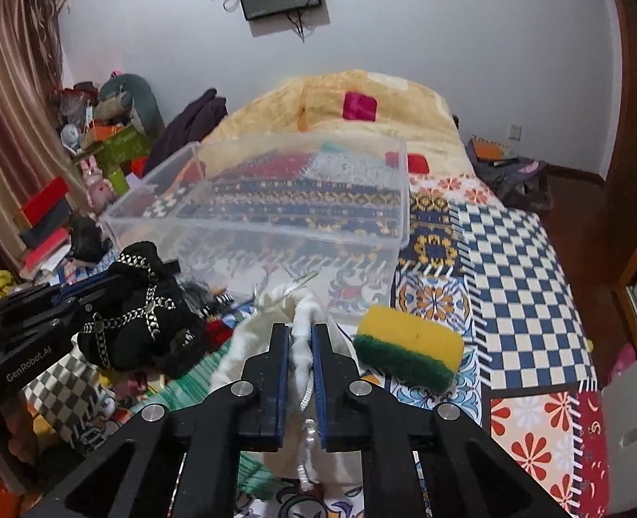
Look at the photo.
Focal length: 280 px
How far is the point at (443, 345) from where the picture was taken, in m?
0.140 m
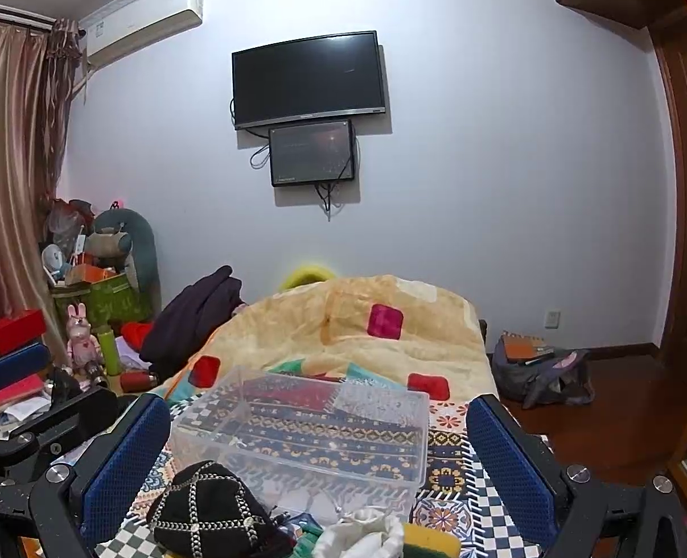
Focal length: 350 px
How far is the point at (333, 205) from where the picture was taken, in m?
1.679 m
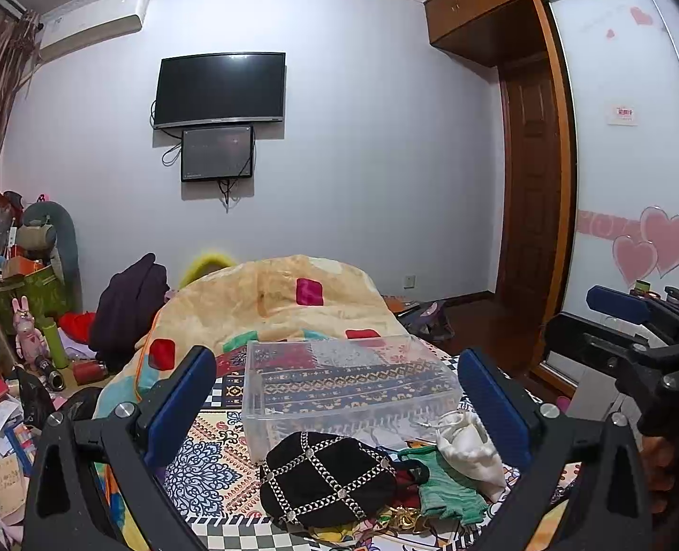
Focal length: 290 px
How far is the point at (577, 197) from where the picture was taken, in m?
0.965 m
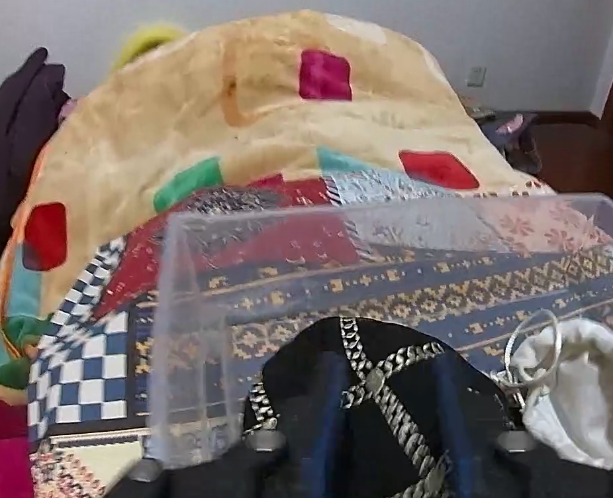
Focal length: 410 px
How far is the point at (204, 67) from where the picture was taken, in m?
0.560 m
